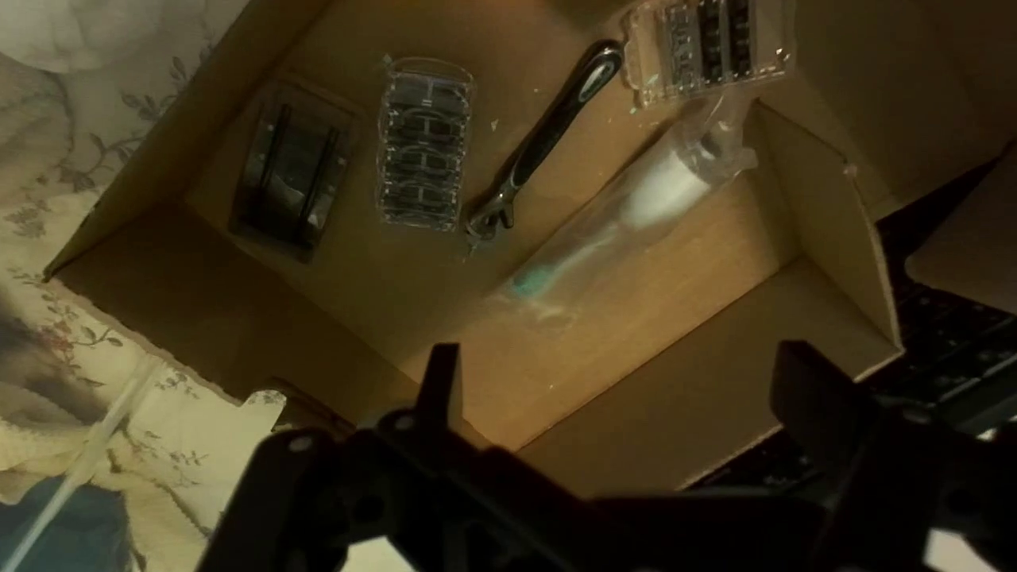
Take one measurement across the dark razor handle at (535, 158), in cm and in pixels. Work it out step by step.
Physical size ≈ 12.3 cm
Opposite edges: (478, 238), (618, 44)
Size in pixels = √((618 - 478)² + (238 - 44)²) = 239 px
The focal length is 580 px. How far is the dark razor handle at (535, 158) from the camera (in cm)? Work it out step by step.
Depth = focal length × physical size / size in pixels = 580 × 12.3 / 239 = 29.8 cm
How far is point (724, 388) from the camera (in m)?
0.319
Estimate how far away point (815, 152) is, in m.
0.248
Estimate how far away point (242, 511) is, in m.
0.090
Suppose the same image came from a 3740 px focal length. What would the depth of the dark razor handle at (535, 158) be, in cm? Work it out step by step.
Depth = focal length × physical size / size in pixels = 3740 × 12.3 / 239 = 192.5 cm
